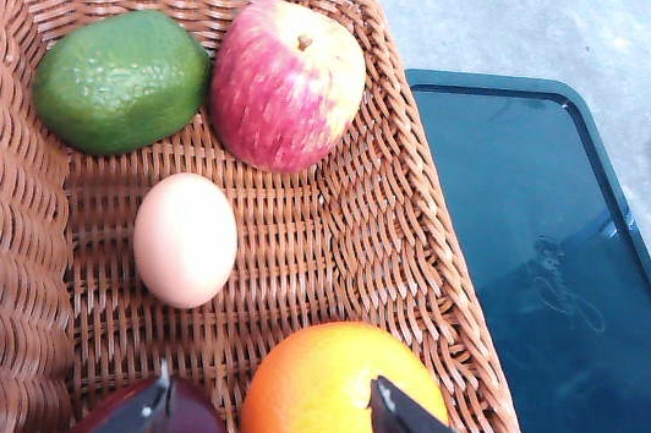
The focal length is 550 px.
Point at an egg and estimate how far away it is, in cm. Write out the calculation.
Location: (184, 225)
Endpoints: (185, 174), (185, 307)
Size in the image = 307 - 174 = 133 px
True size: about 5.6 cm
Depth = focal length * true size / size in the image = 550 * 5.6 / 133 = 23.2 cm
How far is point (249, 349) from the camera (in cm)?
25.5
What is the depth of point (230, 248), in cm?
23.4
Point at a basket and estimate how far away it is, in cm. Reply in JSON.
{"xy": [56, 323], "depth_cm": 22.4}
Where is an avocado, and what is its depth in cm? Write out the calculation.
Location: (121, 83)
Endpoints: (38, 113), (205, 52)
Size in the image = sqrt((205 - 38)^2 + (113 - 52)^2) = 178 px
True size: about 7.9 cm
Depth = focal length * true size / size in the image = 550 * 7.9 / 178 = 24.4 cm
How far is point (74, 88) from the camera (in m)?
0.23
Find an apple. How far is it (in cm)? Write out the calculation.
Location: (288, 85)
Endpoints: (252, 164), (317, 12)
Size in the image = sqrt((317 - 252)^2 + (164 - 12)^2) = 165 px
True size: about 7.6 cm
Depth = focal length * true size / size in the image = 550 * 7.6 / 165 = 25.3 cm
